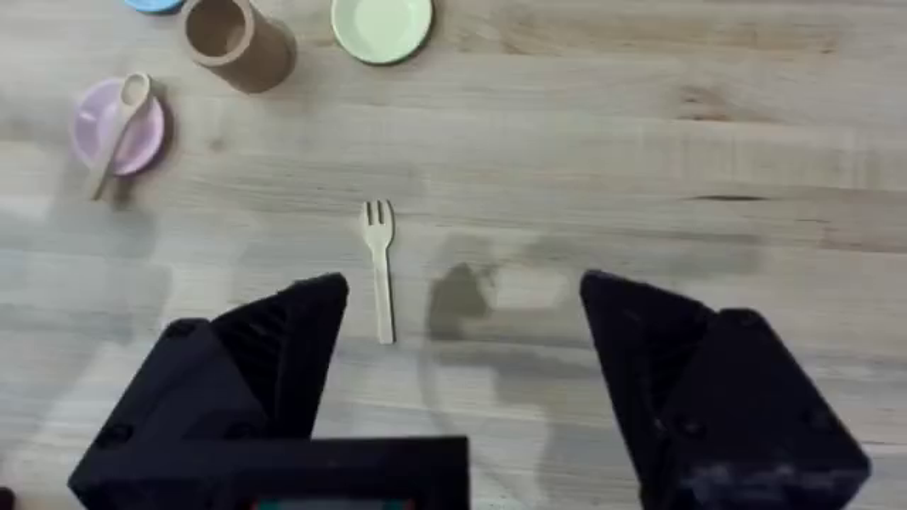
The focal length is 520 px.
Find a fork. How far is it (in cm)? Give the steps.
Pixel: (379, 262)
Edge pixels: (377, 200), (379, 340)
Span in pixels = √((379 − 377)² + (340 − 200)²) = 140 px
Physical span ≈ 10.9 cm
Depth = focal length × physical span ÷ span in pixels = 520 × 10.9 ÷ 140 = 40.5 cm
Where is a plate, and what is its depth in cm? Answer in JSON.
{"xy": [143, 142], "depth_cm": 42.0}
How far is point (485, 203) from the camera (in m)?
0.403
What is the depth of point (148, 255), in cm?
42.4
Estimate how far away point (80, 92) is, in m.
0.435
